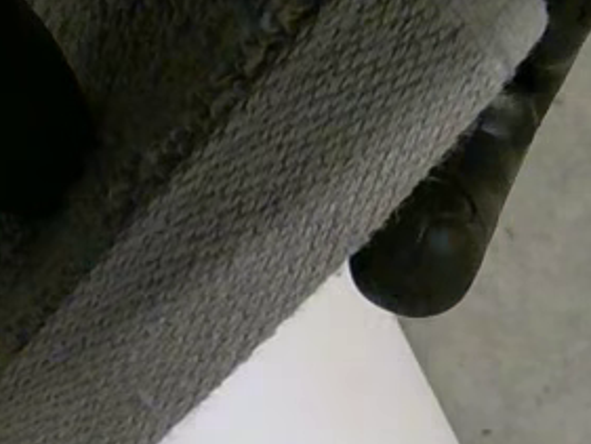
Of the two, the spot at pixel 501,369 and the spot at pixel 192,434, the one nearest the camera is the spot at pixel 192,434.
In this image, the depth of the spot at pixel 505,360 is roughly fifty-three centimetres.
By my estimate, the spot at pixel 371,367 is forty-seven centimetres from the camera.
The z-distance from the camera to the spot at pixel 436,442 is fifty centimetres.
The range from the camera to the spot at pixel 390,409 is forty-seven centimetres.
The distance from the spot at pixel 371,367 to the spot at pixel 585,434 is fourteen centimetres.
The spot at pixel 585,434 has a depth from the camera of fifty-one centimetres.
